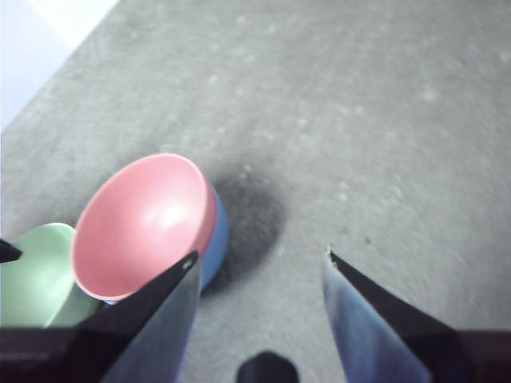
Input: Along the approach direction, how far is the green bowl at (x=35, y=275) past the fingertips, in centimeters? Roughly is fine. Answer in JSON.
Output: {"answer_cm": 26}
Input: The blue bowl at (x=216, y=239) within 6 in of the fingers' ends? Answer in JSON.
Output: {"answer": false}
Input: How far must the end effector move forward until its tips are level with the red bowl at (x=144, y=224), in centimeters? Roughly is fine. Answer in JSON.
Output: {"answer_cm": 24}
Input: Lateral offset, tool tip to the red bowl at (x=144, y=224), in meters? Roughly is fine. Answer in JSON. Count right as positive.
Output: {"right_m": -0.13}
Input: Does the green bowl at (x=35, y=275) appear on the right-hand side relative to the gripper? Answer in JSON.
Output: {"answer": false}
